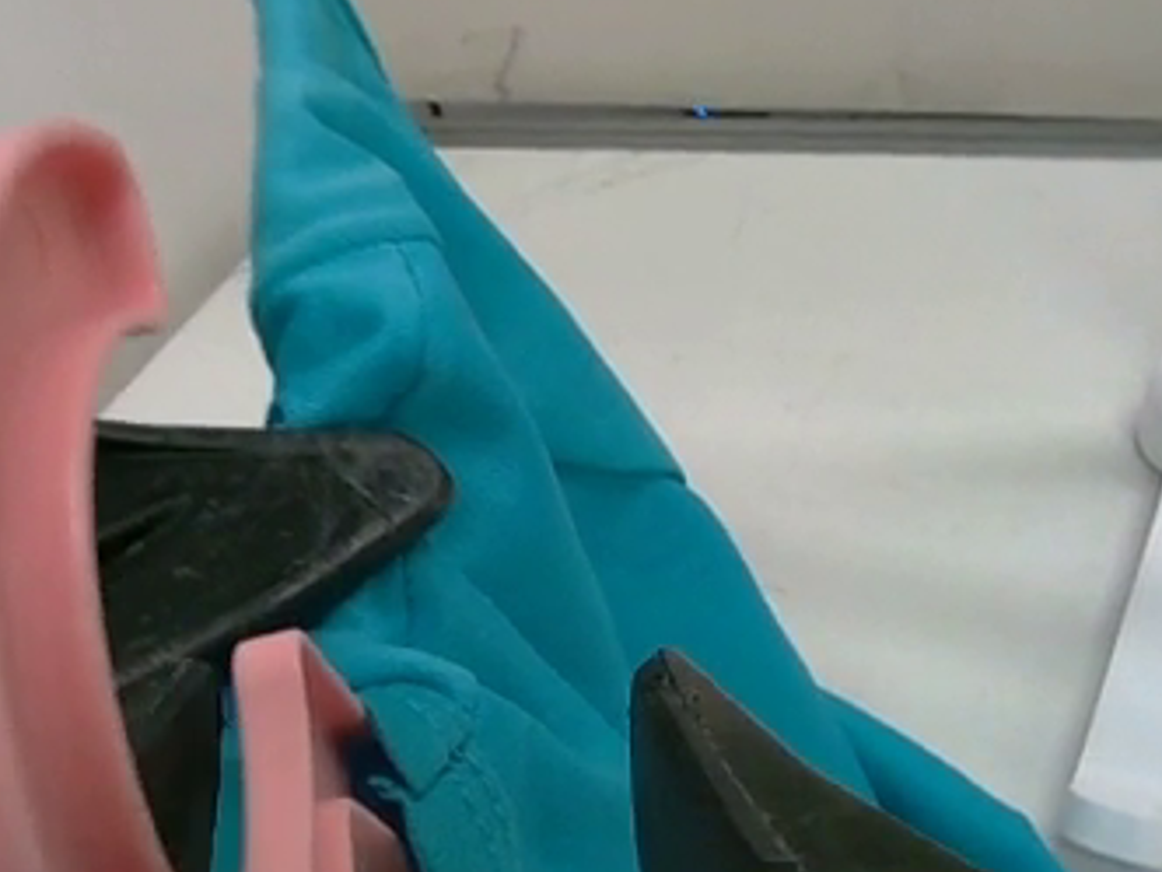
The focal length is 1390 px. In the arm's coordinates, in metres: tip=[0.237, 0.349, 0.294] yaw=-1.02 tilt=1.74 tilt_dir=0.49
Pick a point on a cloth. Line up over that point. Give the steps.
Cloth: at (575, 558)
Spot straight below the gripper: (459, 760)
Gap right in the picture: about 0.011 m
Gap up in the picture: about 0.047 m
Picture right, in the arm's axes = (cos(yaw), sin(yaw)) = (cos(-1.02), sin(-1.02)) = (0.523, -0.852)
Picture up, in the arm's axes = (-sin(yaw), cos(yaw)) = (0.852, 0.523)
Move = gap right * picture right + gap up * picture up = 0.011 * (0.523, -0.852) + 0.047 * (0.852, 0.523) = (0.046, 0.015) m
New position = tip + move = (0.237, 0.349) + (0.046, 0.015) = (0.283, 0.364) m
Length of the move = sqrt(0.046^2 + 0.015^2) = 0.048 m
Lined up to begin with (within 0.02 m)? 0.048 >= 0.02, so no
